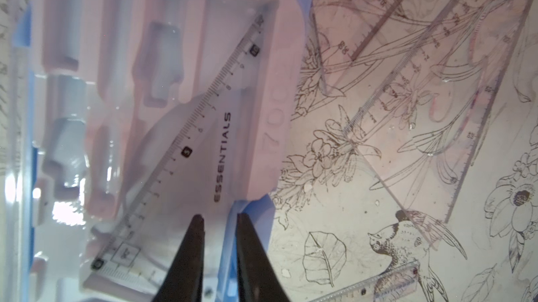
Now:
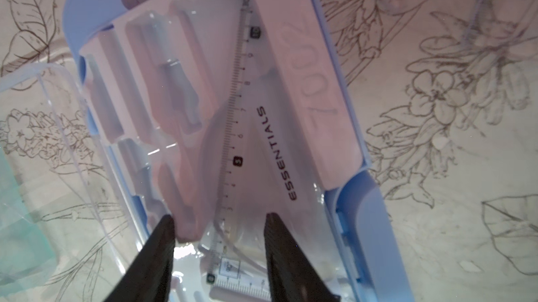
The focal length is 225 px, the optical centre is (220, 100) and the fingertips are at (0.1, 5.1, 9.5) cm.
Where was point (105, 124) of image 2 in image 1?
[46, 43]
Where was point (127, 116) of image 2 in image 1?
[94, 53]
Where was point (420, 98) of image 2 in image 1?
[311, 155]
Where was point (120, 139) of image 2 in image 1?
[60, 72]
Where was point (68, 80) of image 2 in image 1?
out of view
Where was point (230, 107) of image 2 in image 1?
[204, 100]
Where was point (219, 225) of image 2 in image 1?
[136, 208]
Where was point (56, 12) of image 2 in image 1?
out of view
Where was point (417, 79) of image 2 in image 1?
[315, 142]
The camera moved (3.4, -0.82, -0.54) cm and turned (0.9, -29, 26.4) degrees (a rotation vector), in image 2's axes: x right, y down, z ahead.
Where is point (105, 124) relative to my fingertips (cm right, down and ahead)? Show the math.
Match in image 1: (46, 43)
Lens distortion: small
With the camera's turn undone = (46, 43) rotated by (-0.9, 29, -26.4) degrees = (178, 101)
Shift in x = 178 − 105 = 73 px
Pixels from centre = 178 − 220 = -42 px
Depth = (focal length × move right − pixels from centre × move ahead) ÷ shift = (225 × 3.4 − (-42) × (-0.54)) ÷ 73 = (765 − 22.68) ÷ 73 = 742.32 ÷ 73 = 10.2 cm
Right of the camera = (x − centre x) × depth ÷ focal length = (105 − 220) × 10.2 ÷ 225 = -5.2 cm
Down from the camera = (y − centre y) × depth ÷ focal length = (124 − 100) × 10.2 ÷ 225 = 1.1 cm
From the fingertips = (right, down, depth) − fingertips = (-5.2, 1.1, 10.2) − (0.1, 5.1, 9.5) = (-5.3, -4.0, 0.7) cm
If I closed now, would that point be between the fingertips? no
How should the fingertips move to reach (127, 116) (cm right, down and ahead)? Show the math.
Match in image 1: (94, 53)
Lens distortion: small
With the camera's turn undone = (94, 53) rotated by (-0.9, 29, -26.4) degrees = (210, 91)
Shift in x = 210 − 127 = 83 px
Pixels from centre = 210 − 220 = -10 px
Depth = (focal length × move right − pixels from centre × move ahead) ÷ shift = (225 × 3.4 − (-10) × (-0.54)) ÷ 83 = (765 − 5.4) ÷ 83 = 759.6 ÷ 83 = 9.2 cm
Right of the camera = (x − centre x) × depth ÷ focal length = (127 − 220) × 9.2 ÷ 225 = -3.8 cm
Down from the camera = (y − centre y) × depth ÷ focal length = (116 − 100) × 9.2 ÷ 225 = 0.7 cm
From the fingertips = (right, down, depth) − fingertips = (-3.8, 0.7, 9.2) − (0.1, 5.1, 9.5) = (-3.9, -4.4, -0.3) cm
If I closed now, would that point be between the fingertips? no
